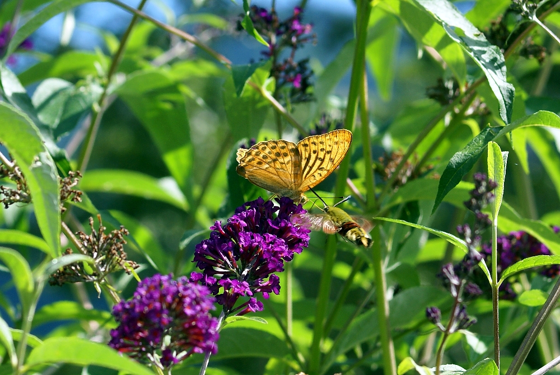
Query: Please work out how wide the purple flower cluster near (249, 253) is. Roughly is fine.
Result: 39 mm
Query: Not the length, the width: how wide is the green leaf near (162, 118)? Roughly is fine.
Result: 29 mm
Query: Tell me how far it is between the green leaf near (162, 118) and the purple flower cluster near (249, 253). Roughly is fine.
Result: 199 mm
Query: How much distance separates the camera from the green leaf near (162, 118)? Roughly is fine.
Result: 543 mm
